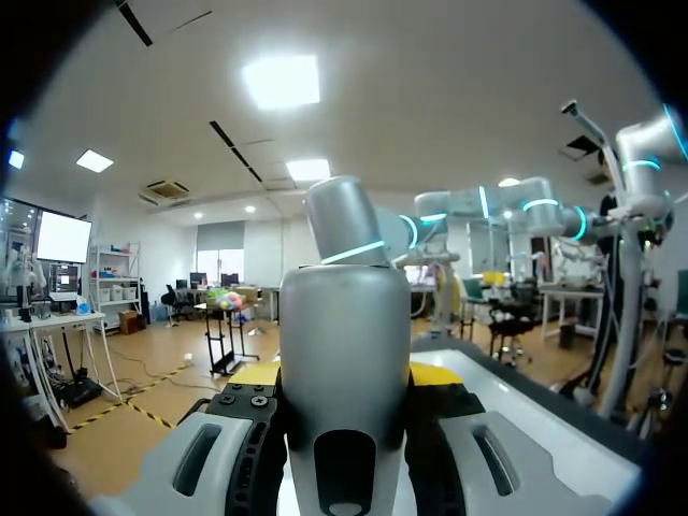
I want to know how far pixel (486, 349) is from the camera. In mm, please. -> 2294 mm
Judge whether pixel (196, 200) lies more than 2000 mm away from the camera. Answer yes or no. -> yes
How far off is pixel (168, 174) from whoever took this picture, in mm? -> 2483 mm
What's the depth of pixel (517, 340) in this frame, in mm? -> 2125 mm
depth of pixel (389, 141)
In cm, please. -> 250.6 cm
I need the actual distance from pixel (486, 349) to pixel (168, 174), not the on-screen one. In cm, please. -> 511.1 cm
